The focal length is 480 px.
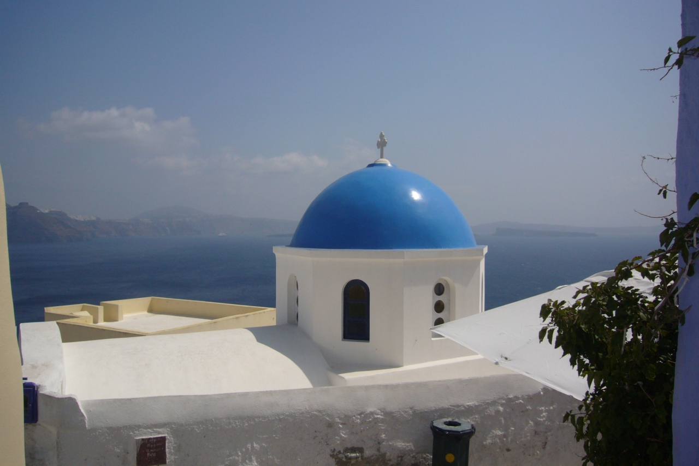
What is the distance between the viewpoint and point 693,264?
2949mm

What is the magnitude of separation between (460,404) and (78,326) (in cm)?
1245

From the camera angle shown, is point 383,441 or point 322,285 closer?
point 383,441

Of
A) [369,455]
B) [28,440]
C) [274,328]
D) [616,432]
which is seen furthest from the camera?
[274,328]

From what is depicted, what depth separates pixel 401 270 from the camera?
833 cm

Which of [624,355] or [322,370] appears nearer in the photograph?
[624,355]

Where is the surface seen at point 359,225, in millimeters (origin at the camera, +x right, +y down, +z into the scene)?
(174, -144, 8766)

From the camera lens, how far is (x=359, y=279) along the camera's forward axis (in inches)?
335

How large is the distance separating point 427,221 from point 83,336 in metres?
11.2

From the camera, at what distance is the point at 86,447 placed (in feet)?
16.9

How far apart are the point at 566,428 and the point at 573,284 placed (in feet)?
7.01

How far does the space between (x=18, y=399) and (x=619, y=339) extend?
13.1 ft

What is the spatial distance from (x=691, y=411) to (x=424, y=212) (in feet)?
20.5

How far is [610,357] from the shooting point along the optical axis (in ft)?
11.0

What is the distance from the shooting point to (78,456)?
513 centimetres

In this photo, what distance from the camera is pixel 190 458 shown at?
5.48 m

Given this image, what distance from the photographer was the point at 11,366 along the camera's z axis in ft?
9.95

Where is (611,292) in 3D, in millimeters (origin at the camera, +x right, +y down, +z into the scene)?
(1920, 434, 3527)

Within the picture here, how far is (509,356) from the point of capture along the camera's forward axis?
5078 millimetres

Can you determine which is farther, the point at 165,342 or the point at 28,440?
the point at 165,342

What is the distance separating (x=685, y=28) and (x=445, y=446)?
4786mm

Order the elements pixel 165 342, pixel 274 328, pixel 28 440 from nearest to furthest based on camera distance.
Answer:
1. pixel 28 440
2. pixel 165 342
3. pixel 274 328

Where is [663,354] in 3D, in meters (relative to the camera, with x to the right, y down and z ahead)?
(2.22, 0.86, 3.40)
